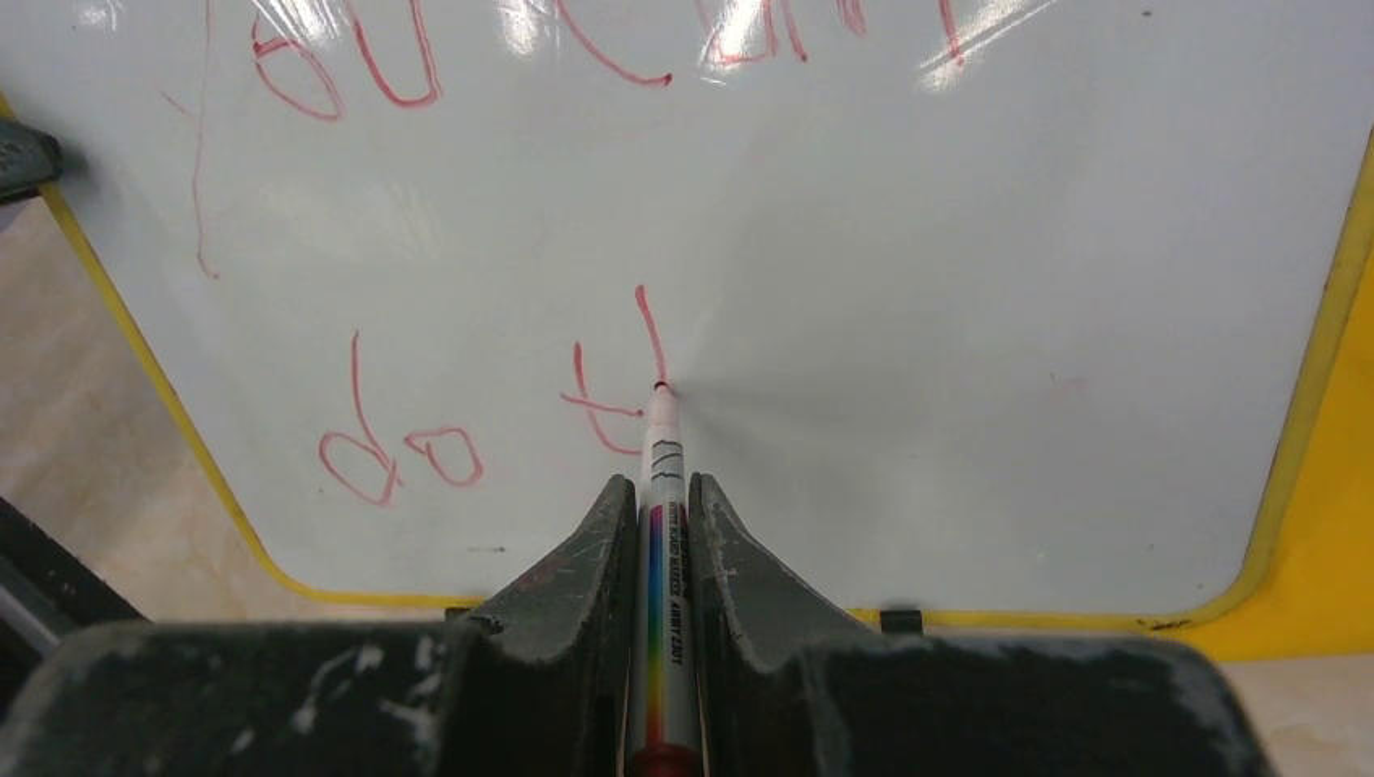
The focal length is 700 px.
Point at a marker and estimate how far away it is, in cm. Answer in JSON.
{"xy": [665, 724], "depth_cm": 8.5}
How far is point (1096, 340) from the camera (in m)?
0.173
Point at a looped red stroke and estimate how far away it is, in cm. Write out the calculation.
Location: (264, 47)
Opposite edges: (251, 41), (343, 112)
Size in pixels = √((343 − 251)² + (112 − 41)²) = 116 px
Physical size ≈ 2.8 cm
Distance = focal length × physical size / size in pixels = 700 × 2.8 / 116 = 16.9 cm
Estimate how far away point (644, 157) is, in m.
0.174
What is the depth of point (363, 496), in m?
0.253
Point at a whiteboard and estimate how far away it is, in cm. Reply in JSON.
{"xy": [951, 219], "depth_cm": 16.6}
